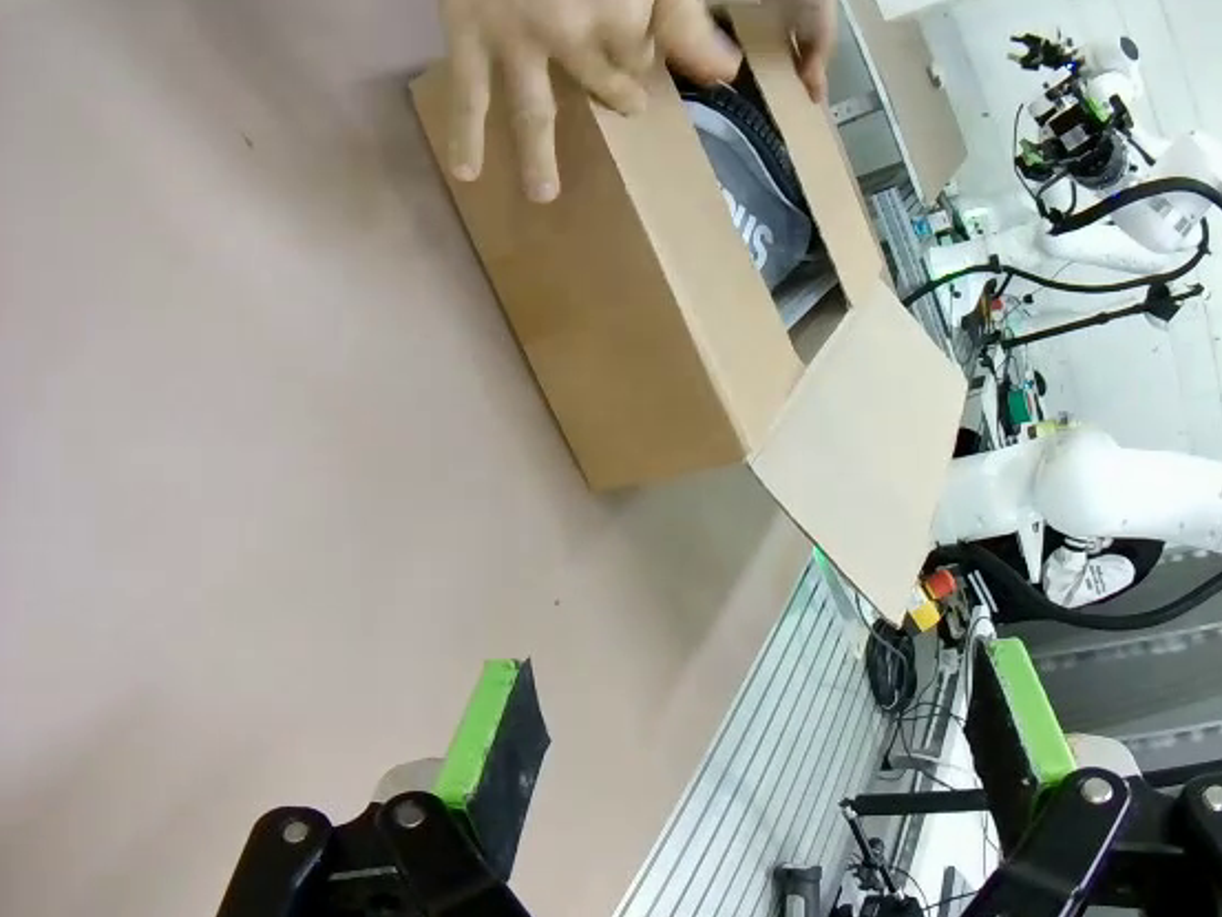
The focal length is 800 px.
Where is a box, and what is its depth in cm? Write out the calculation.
Location: (644, 321)
Endpoints: (609, 112), (855, 584)
Span in the image = √((855 − 609)² + (584 − 112)²) = 532 px
True span ≈ 26.9 cm
Depth = focal length × true span ÷ span in the image = 800 × 26.9 ÷ 532 = 40.5 cm
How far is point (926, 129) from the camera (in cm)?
212.1
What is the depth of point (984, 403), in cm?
214.9
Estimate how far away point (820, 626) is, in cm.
98.9
